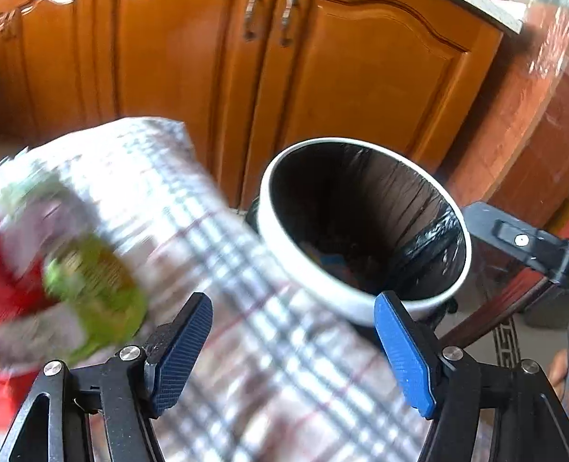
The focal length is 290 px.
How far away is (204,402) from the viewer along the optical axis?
13.9 cm

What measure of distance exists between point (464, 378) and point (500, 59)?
2.411 feet

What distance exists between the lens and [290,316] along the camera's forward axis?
0.177 metres

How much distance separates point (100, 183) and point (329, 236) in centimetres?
27.8

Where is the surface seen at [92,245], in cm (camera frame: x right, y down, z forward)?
(-11.8, 1.0, 15.2)

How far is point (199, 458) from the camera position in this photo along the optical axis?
11.5 cm

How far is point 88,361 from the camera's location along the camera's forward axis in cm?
13.5

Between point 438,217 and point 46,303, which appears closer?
point 46,303

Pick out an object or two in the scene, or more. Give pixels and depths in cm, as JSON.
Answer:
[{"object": "checked cloth", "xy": [258, 288], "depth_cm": 18.4}]

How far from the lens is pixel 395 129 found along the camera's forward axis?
569 mm

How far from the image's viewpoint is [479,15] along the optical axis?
336 millimetres

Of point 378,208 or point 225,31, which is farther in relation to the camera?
point 225,31

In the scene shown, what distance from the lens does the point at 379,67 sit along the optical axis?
1.576ft

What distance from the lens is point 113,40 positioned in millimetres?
494

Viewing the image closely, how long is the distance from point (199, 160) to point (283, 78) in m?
0.312

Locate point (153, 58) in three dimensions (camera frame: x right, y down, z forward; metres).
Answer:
(-0.299, -0.386, 0.530)

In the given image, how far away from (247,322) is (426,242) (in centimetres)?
21.2

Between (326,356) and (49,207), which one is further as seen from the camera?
(326,356)
